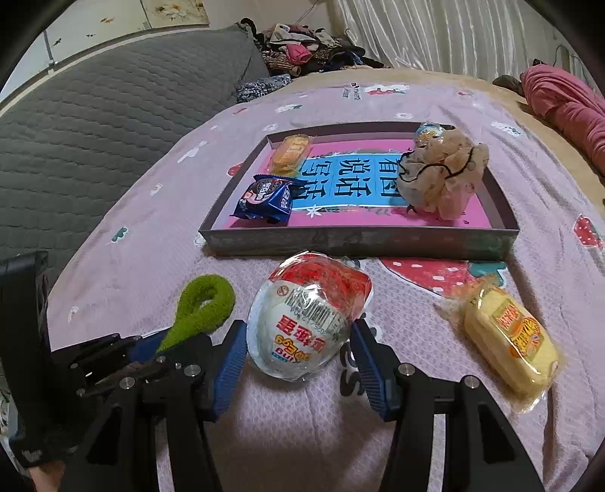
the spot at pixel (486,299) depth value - 0.11 m
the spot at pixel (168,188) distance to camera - 0.38 m
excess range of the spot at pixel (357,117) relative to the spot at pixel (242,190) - 0.08 m
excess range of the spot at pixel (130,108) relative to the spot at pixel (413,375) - 0.40 m
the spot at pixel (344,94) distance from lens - 0.51 m
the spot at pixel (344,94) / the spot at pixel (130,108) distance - 0.68 m
